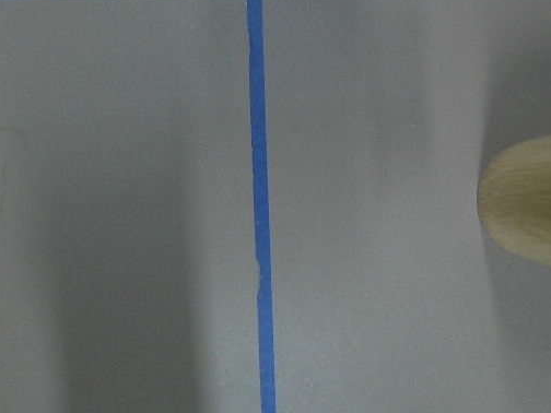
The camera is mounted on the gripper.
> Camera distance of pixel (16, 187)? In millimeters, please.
340
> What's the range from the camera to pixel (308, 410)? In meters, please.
0.346
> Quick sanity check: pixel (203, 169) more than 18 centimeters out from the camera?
yes
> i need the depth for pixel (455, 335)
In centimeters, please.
34.2
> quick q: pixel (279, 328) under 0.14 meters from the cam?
no
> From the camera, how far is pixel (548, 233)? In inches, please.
10.3
